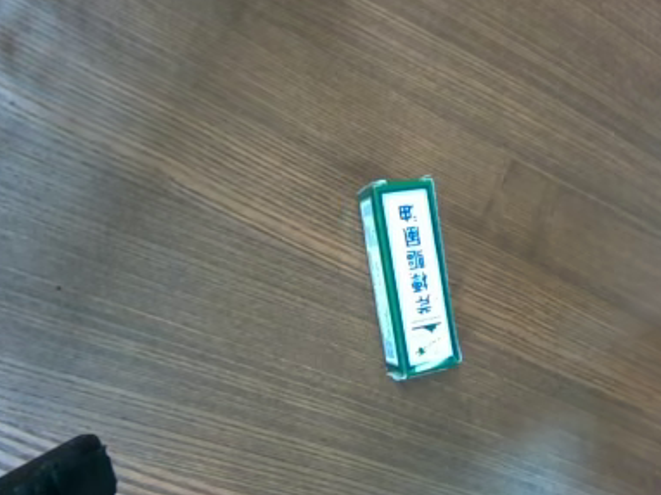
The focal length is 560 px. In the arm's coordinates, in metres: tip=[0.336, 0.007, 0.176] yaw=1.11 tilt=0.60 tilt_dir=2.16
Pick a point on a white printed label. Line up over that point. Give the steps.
White printed label: pixel (410, 224)
Spot straight below the gripper: (266, 355)
Gap right in the image: about 0.064 m
Gap up in the image: about 0.065 m
Image right, in the arm's axes = (cos(yaw), sin(yaw)) = (cos(1.11), sin(1.11)) = (0.445, 0.896)
Image up, in the arm's axes = (-sin(yaw), cos(yaw)) = (-0.896, 0.445)
Move = gap right * image right + gap up * image up = 0.064 * (0.445, 0.896) + 0.065 * (-0.896, 0.445) = (-0.030, 0.086) m
Goal = tip + move = (0.336, 0.007) + (-0.030, 0.086) = (0.306, 0.093) m
Length of the move = sqrt((-0.030)^2 + 0.086^2) = 0.091 m
Lined up before moving (within 0.02 m)? 0.091 >= 0.02, so no
